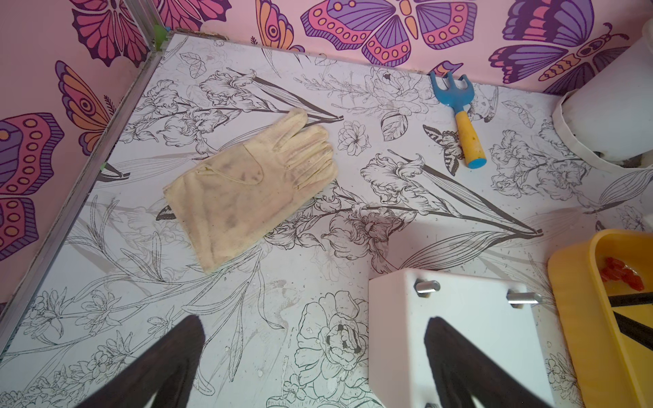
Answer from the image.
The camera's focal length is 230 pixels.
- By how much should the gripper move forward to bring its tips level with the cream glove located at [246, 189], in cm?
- 23.2 cm.
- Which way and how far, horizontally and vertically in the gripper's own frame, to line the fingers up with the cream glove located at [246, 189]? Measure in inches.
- 3.8 in left, 1.7 in down.
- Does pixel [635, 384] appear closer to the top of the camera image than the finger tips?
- No.
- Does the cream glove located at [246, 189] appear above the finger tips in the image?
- Yes.
